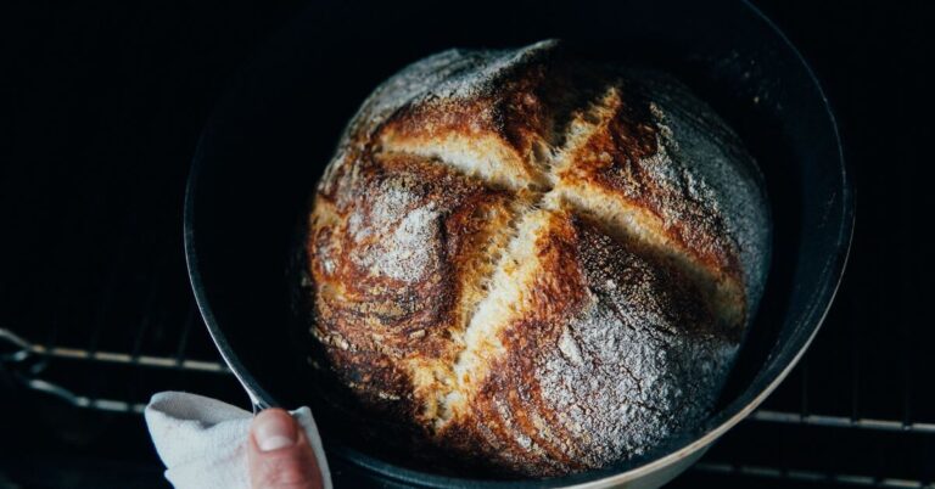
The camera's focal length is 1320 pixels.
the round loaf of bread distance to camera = 576 mm
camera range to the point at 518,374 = 572 mm
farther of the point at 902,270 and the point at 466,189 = the point at 902,270
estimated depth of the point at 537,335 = 571 mm
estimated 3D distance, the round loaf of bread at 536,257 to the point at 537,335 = 34 mm
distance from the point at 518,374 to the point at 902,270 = 279 mm
